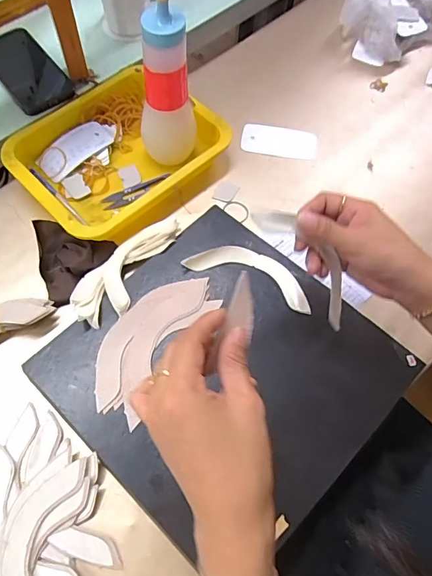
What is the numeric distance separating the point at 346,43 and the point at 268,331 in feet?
1.745

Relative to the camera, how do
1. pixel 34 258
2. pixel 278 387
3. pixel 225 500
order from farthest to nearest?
1. pixel 34 258
2. pixel 278 387
3. pixel 225 500

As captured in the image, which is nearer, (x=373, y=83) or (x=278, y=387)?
(x=278, y=387)

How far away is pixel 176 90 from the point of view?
19.76 inches

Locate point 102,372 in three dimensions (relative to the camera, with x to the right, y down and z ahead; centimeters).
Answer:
(-11.9, 8.9, 42.5)

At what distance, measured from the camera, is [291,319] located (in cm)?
47.5

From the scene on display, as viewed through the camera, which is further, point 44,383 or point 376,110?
point 376,110

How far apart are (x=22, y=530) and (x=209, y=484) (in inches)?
9.86

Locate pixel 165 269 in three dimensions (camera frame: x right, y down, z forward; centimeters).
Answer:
(-6.0, -2.0, 49.5)

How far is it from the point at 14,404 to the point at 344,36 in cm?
73.7

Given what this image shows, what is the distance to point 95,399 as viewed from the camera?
16.31 inches

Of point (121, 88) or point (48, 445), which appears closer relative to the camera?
point (48, 445)

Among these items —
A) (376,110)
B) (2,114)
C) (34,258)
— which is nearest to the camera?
(34,258)

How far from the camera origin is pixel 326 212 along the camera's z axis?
0.406 m

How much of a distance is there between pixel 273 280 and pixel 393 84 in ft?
1.319

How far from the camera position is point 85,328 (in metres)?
0.451

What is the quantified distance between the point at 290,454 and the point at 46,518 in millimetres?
239

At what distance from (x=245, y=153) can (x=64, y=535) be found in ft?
1.689

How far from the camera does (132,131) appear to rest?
60.9 centimetres

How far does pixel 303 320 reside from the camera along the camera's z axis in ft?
1.558

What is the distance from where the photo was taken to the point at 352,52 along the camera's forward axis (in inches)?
28.25

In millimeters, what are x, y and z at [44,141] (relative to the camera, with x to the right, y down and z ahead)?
(-233, -195, 576)

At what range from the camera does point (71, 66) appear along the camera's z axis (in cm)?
59.3
